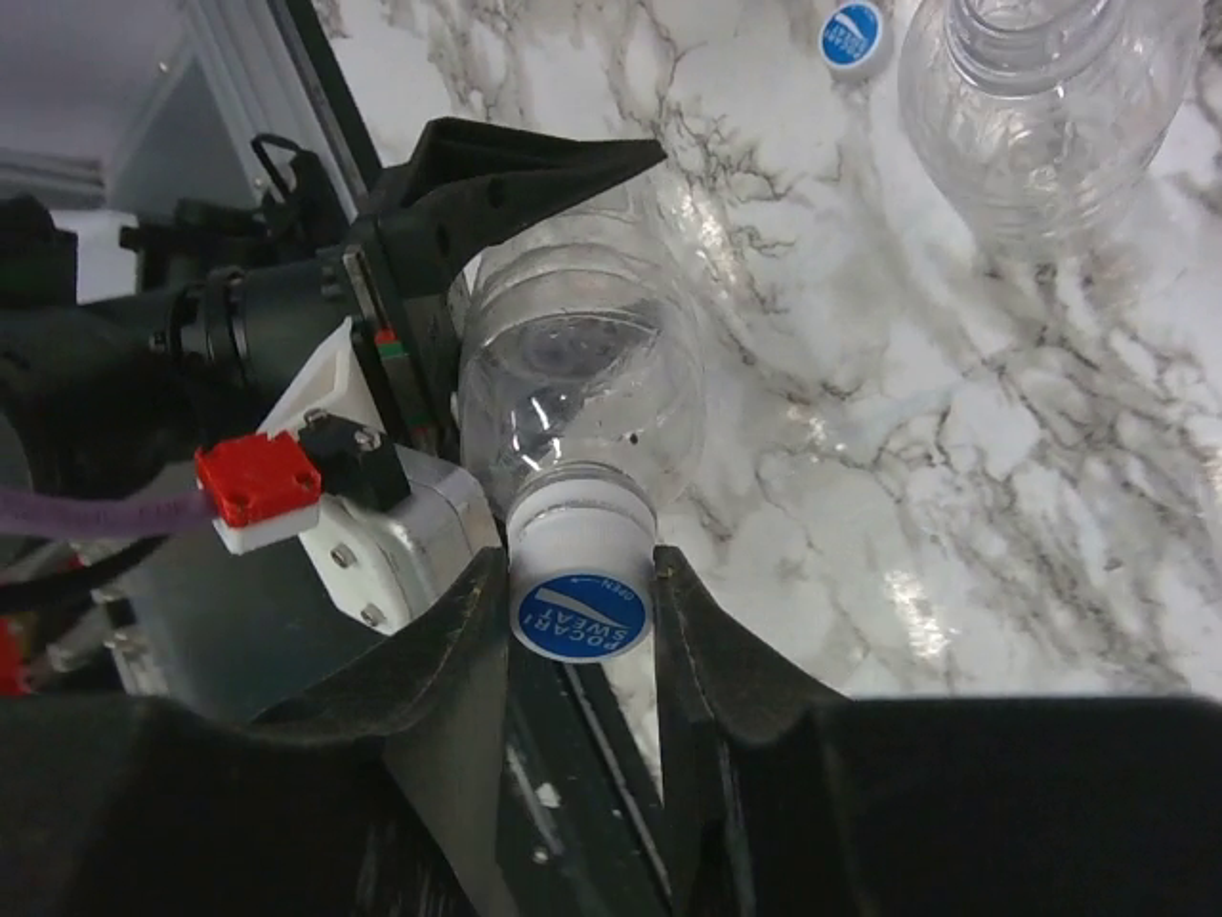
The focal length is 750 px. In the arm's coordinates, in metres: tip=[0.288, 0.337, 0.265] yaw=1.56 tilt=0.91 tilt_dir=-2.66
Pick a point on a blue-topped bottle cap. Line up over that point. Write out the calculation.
Blue-topped bottle cap: pixel (583, 616)
Where the gripper would land: (585, 561)
Gap right in the image ≈ 0.005 m
Gap up in the image ≈ -0.008 m
Image right, in the arm's axes = (cos(yaw), sin(yaw)) = (cos(1.56), sin(1.56)) = (0.011, 1.000)
Image up, in the arm's axes = (-sin(yaw), cos(yaw)) = (-1.000, 0.011)
Move = gap right × image right + gap up × image up = 0.005 × (0.011, 1.000) + (-0.008) × (-1.000, 0.011) = (0.008, 0.005) m
Target = tip + move = (0.288, 0.337) + (0.008, 0.005) = (0.296, 0.342) m
Length of the move = √(0.008² + 0.005²) = 0.009 m
Lined up before moving (within 0.02 m)? 0.009 < 0.02, so yes
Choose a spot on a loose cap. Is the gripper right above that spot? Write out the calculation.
Loose cap: pixel (850, 33)
Where the gripper would land: (585, 561)
Gap right in the image ≈ -0.008 m, after correcting for the viewing angle (in raw pixels, the point is right of the landing spot)
Gap up in the image ≈ 0.188 m
Image right, in the arm's axes = (cos(yaw), sin(yaw)) = (cos(1.56), sin(1.56)) = (0.011, 1.000)
Image up, in the arm's axes = (-sin(yaw), cos(yaw)) = (-1.000, 0.011)
Move = gap right × image right + gap up × image up = -0.008 × (0.011, 1.000) + 0.188 × (-1.000, 0.011) = (-0.188, -0.006) m
Target = tip + move = (0.288, 0.337) + (-0.188, -0.006) = (0.100, 0.331) m
Length of the move = √((-0.188)² + (-0.006)²) = 0.188 m
Lined up (within 0.02 m)? 0.188 ≥ 0.02, so no
